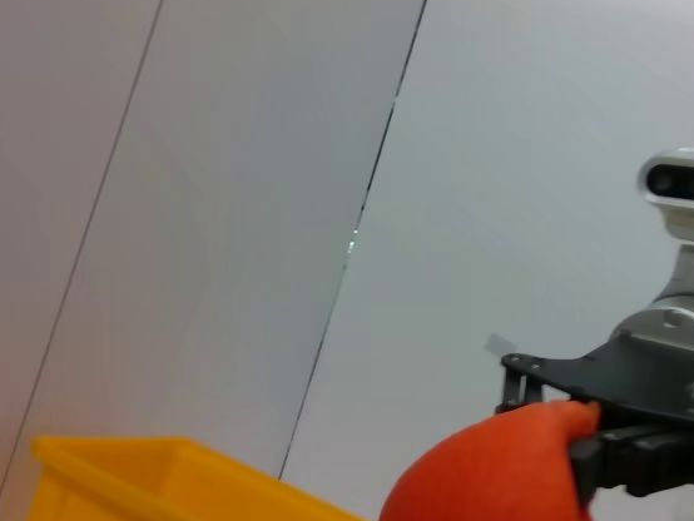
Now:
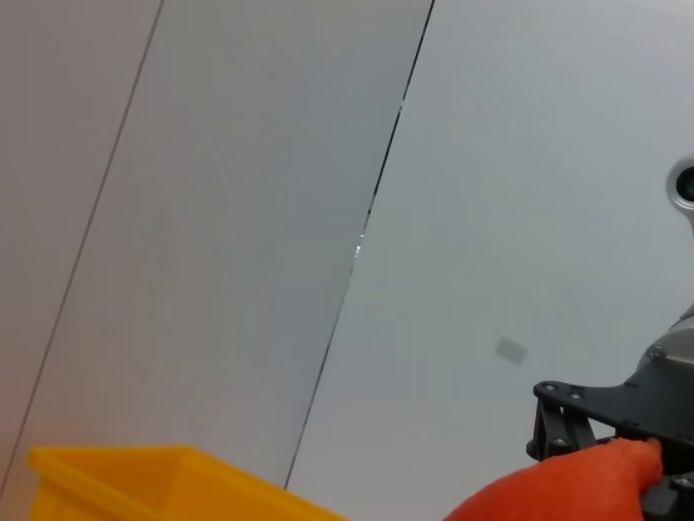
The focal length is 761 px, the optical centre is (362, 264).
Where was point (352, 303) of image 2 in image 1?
[345, 299]
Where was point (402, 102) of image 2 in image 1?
[395, 98]
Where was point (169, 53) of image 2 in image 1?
[167, 55]
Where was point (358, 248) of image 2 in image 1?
[352, 244]
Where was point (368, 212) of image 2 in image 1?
[362, 208]
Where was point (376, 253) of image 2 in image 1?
[369, 250]
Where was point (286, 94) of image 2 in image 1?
[281, 94]
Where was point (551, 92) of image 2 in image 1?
[541, 92]
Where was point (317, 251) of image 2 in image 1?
[311, 247]
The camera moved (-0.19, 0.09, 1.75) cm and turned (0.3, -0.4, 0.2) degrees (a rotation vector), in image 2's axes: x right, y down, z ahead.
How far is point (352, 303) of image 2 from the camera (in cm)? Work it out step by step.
Match in image 1: (345, 299)
Lens distortion: small
With the camera's turn undone = (345, 299) rotated by (-0.3, 0.4, -0.2) degrees = (350, 303)
Parallax in x = 350 − 352 = -2 px, too small to triangulate
Depth ≈ 87.5 cm
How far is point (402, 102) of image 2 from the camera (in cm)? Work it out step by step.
Match in image 1: (395, 98)
Lens distortion: small
With the camera's turn undone = (395, 98) rotated by (-0.3, 0.4, -0.2) degrees = (400, 102)
Parallax in x = 400 − 402 = -2 px, too small to triangulate
Depth ≈ 90.3 cm
